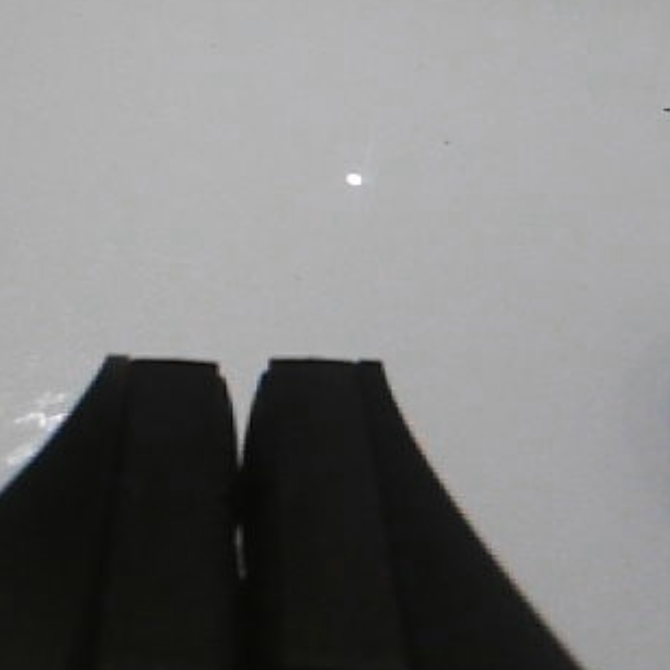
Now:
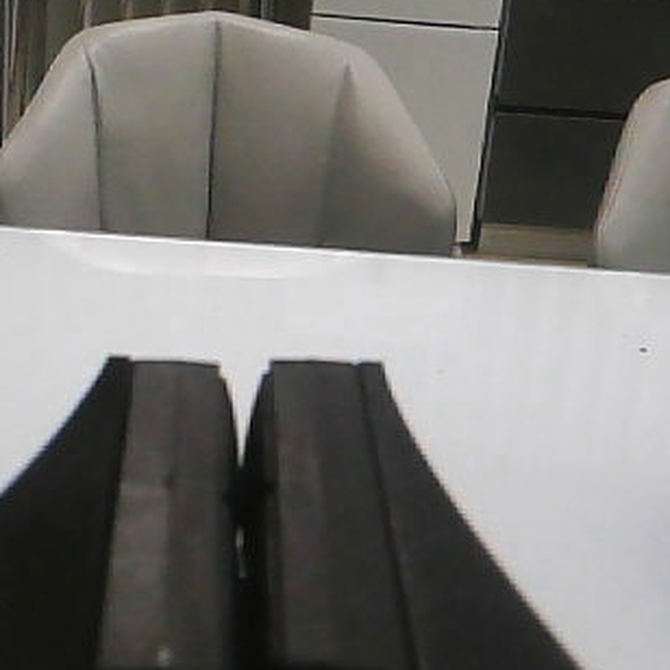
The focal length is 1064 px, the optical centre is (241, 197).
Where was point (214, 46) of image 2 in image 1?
out of view
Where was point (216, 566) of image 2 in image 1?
on the gripper
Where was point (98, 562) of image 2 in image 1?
on the gripper
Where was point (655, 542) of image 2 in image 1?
[641, 386]
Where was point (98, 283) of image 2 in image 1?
[86, 0]
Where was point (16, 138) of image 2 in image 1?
out of view
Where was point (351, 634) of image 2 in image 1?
on the gripper
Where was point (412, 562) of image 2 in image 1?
on the gripper
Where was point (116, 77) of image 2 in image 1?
out of view
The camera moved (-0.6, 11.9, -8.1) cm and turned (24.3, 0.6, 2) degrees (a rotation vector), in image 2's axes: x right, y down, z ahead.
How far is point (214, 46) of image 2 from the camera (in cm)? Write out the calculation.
In image 1: out of view, so can't triangulate
Estimated depth ~ 119.6 cm
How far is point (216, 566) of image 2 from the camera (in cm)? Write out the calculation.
In image 1: it moves with the camera, so can't triangulate
Estimated depth ~ 8.1 cm
